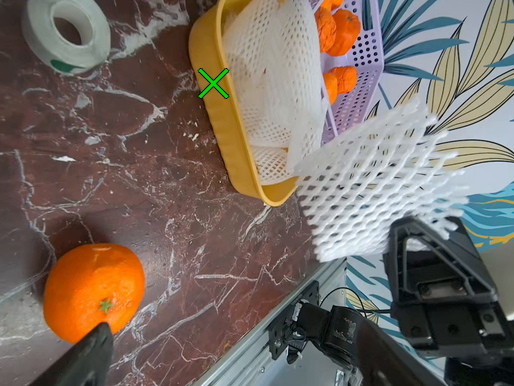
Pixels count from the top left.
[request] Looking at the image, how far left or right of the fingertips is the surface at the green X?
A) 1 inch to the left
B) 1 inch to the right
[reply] A
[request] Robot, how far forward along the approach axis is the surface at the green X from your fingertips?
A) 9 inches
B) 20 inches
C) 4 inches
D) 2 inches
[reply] A
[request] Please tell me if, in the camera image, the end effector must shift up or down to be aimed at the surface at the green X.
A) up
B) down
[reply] A
